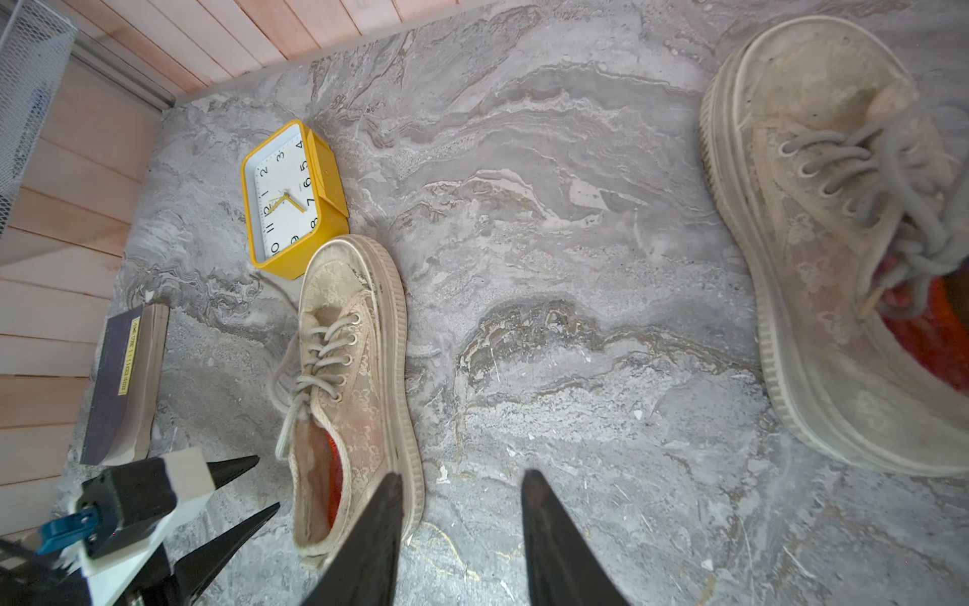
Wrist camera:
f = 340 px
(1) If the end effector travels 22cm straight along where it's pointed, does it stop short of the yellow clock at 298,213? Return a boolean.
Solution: true
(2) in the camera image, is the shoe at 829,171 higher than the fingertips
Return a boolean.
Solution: true
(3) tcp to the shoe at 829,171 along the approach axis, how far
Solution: approx. 0.131m
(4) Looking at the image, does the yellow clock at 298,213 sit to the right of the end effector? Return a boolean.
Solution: false
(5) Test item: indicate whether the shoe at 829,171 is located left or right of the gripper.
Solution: right
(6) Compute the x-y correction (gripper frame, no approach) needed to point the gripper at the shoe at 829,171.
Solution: right 0.195m, up 0.064m
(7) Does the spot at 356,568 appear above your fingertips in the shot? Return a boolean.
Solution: false
